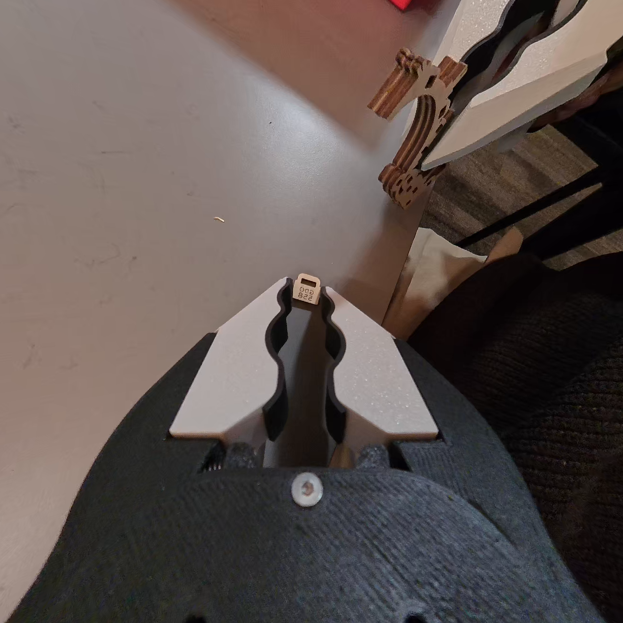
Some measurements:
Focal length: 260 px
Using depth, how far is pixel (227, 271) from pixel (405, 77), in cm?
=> 11.2 cm
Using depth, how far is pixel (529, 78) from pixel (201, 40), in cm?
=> 18.6 cm
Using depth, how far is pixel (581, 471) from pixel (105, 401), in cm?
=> 22.9 cm
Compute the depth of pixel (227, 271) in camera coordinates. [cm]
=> 14.6 cm
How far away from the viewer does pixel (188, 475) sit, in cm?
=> 5.6 cm
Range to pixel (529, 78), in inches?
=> 3.9 in
